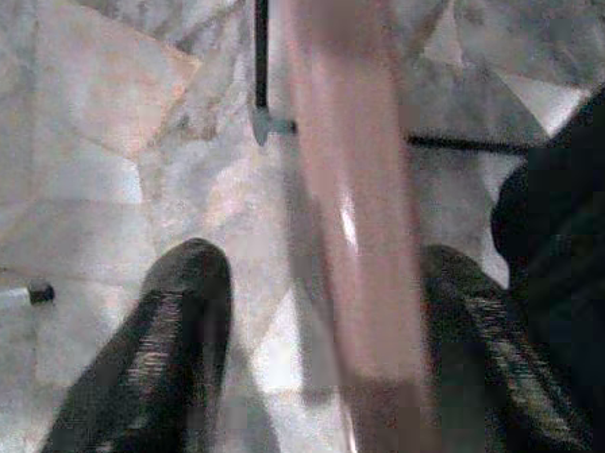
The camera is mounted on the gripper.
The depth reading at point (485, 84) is 0.85 metres.
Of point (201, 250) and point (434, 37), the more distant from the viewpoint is point (434, 37).
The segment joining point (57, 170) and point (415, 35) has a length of 0.59 metres.
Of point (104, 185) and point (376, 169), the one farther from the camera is point (104, 185).
